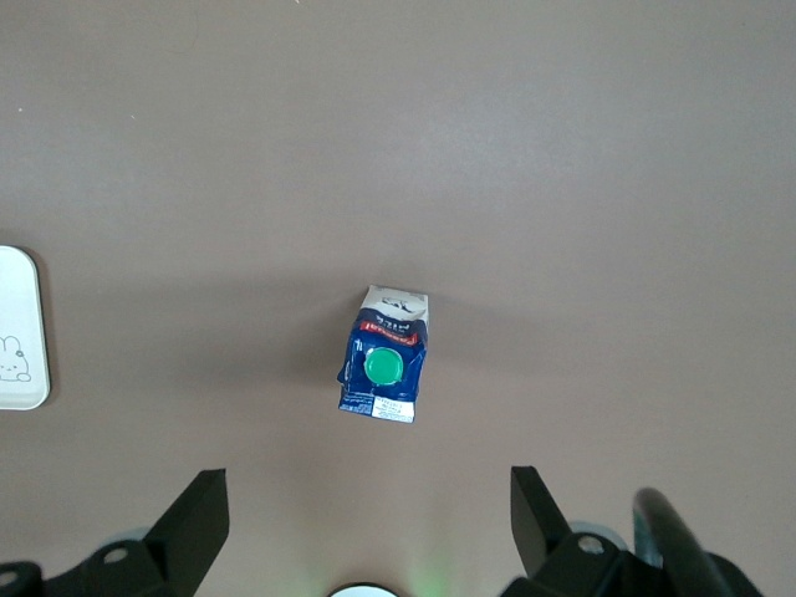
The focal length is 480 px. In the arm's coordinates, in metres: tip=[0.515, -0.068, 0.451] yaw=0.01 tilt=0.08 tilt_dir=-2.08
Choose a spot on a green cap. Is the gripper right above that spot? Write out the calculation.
Green cap: at (382, 361)
Spot straight below the gripper: (403, 280)
Error right in the image ≈ -0.013 m
Error up in the image ≈ -0.042 m
Image right, in the arm's axes = (cos(yaw), sin(yaw)) = (cos(0.01), sin(0.01)) = (1.000, 0.010)
Image up, in the arm's axes = (-sin(yaw), cos(yaw)) = (-0.010, 1.000)
Move = error right × image right + error up × image up = -0.013 × (1.000, 0.010) + (-0.042) × (-0.010, 1.000) = (-0.013, -0.042) m
Goal = tip + move = (0.515, -0.068) + (-0.013, -0.042) = (0.502, -0.110) m
Distance to move = √((-0.013)² + (-0.042)²) = 0.044 m
Lined up (within 0.02 m)? 0.044 ≥ 0.02, so no
